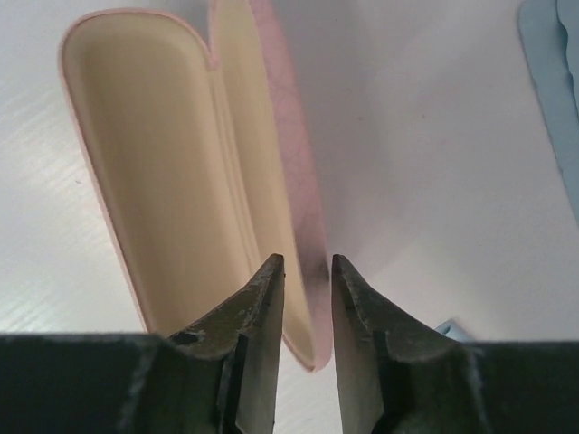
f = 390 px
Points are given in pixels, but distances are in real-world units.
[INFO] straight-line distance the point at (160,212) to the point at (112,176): 0.026m
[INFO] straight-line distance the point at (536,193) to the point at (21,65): 0.267m
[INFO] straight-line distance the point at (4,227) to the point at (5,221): 0.004m
